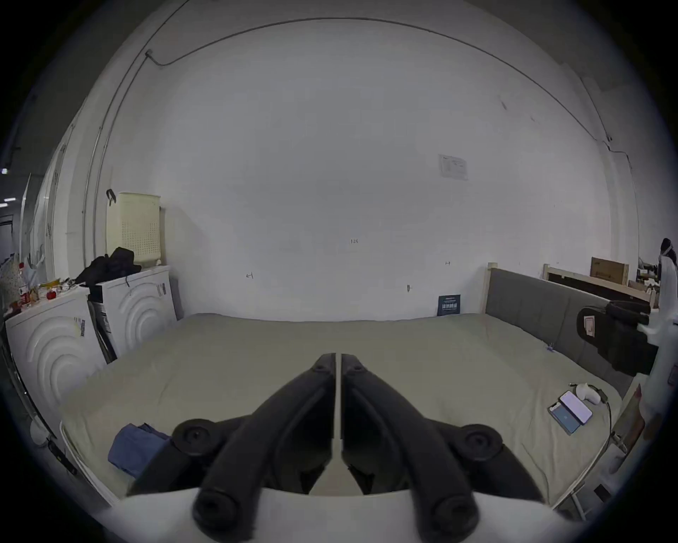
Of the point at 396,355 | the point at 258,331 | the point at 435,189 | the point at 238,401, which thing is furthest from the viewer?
the point at 435,189

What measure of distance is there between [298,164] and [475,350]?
4.361 ft

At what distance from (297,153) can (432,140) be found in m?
0.877

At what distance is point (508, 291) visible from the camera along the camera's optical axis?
2.956 feet

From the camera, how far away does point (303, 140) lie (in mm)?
1023

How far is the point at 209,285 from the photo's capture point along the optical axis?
3.792 feet

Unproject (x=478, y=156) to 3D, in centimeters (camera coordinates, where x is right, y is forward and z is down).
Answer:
(99.8, 104.9, -83.5)

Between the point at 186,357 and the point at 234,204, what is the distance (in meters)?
0.897

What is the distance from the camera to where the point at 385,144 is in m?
1.041

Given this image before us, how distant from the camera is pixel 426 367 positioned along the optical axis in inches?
25.67

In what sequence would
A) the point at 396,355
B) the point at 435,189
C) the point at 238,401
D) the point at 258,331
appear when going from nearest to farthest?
the point at 238,401 < the point at 396,355 < the point at 258,331 < the point at 435,189

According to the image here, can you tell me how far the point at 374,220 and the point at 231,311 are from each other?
1068 millimetres

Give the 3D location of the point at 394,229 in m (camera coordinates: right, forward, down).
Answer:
(0.320, 1.127, -0.251)

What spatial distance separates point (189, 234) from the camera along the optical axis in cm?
110.0

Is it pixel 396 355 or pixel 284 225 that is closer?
pixel 396 355

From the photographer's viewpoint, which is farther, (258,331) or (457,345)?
(258,331)

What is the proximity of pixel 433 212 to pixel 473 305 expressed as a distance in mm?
716

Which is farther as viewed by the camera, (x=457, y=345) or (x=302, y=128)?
(x=302, y=128)

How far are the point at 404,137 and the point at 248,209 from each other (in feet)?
3.498

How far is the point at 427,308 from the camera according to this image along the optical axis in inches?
47.39

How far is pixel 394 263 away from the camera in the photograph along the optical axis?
45.60 inches

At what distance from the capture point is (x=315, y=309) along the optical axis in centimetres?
118.6

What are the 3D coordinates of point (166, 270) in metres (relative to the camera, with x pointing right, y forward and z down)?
(-1.145, 1.001, -0.010)
